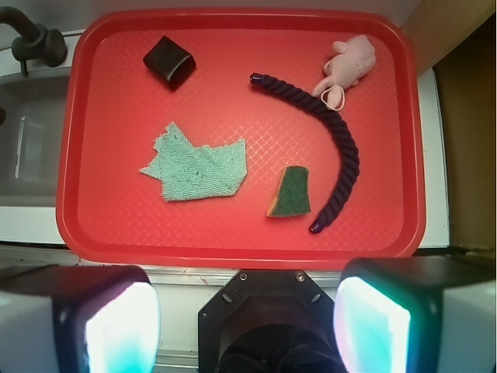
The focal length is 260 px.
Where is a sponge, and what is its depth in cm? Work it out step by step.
Location: (291, 193)
Edges: (287, 167), (289, 216)
Apparent size = sqrt((289 - 287)^2 + (216 - 167)^2) = 49 px
Actual size: about 5.1 cm
Depth = focal length * actual size / apparent size = 260 * 5.1 / 49 = 27.1 cm
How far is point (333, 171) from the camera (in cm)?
29.2
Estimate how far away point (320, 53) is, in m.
0.313
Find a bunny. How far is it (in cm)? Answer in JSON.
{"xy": [347, 68], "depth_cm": 28.1}
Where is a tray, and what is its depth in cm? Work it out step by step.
Location: (233, 237)
Edges: (63, 137), (420, 141)
Apparent size = sqrt((420 - 63)^2 + (141 - 137)^2) = 357 px
Actual size: about 41.5 cm
Depth = focal length * actual size / apparent size = 260 * 41.5 / 357 = 30.2 cm
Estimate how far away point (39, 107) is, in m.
0.324
